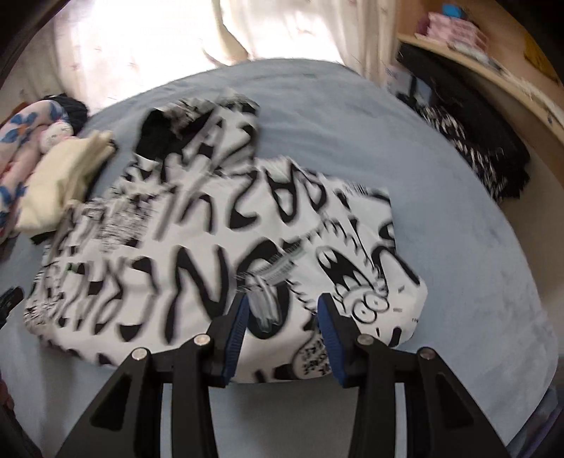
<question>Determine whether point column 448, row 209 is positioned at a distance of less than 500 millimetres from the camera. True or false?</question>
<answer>True.</answer>
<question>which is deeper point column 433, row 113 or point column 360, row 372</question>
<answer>Point column 433, row 113.</answer>
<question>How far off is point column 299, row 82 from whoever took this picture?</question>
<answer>546 millimetres.</answer>
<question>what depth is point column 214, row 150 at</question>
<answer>315 millimetres.</answer>
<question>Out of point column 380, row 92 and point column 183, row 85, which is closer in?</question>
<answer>Point column 380, row 92.</answer>
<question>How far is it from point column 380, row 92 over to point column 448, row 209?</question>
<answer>500 millimetres.</answer>
